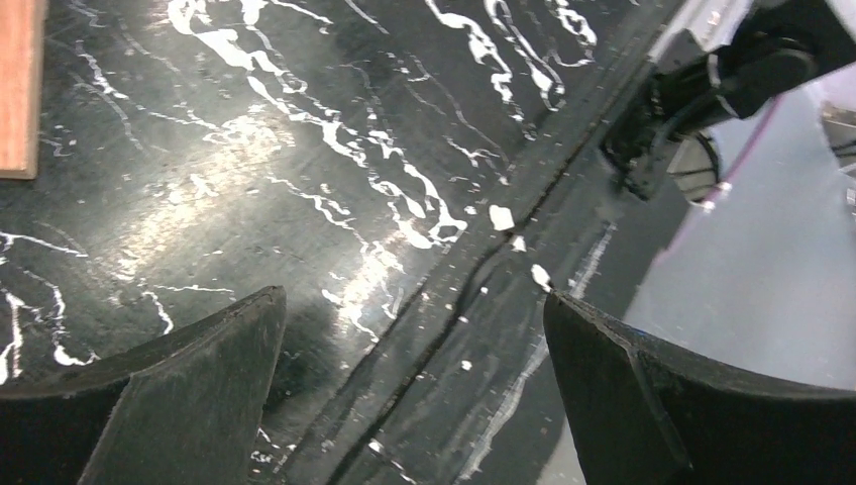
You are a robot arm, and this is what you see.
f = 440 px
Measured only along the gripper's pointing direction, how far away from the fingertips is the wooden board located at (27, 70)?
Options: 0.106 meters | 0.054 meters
0.106 meters
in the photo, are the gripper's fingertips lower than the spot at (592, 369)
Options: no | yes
no
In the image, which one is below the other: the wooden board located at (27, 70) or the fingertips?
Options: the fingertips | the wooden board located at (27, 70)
the fingertips
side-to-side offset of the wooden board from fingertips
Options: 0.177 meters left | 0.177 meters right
0.177 meters left
